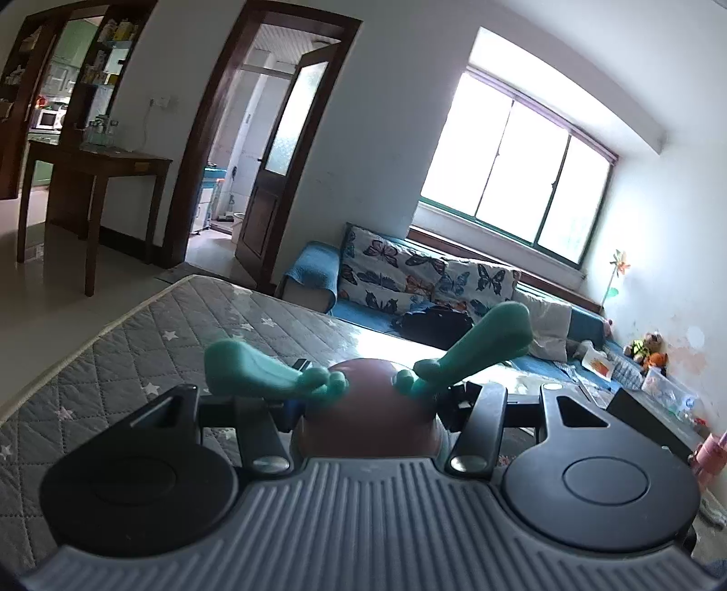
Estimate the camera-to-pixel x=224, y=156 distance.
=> Somewhere near 3.42 metres.
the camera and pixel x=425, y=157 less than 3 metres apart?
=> Yes
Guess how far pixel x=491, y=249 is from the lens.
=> 2.62 metres or so.
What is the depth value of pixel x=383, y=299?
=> It's roughly 1.78 metres from the lens.
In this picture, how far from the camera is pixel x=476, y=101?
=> About 2.52 metres.
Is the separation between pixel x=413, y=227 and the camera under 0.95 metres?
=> No
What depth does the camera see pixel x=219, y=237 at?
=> It's 3.21 metres away.
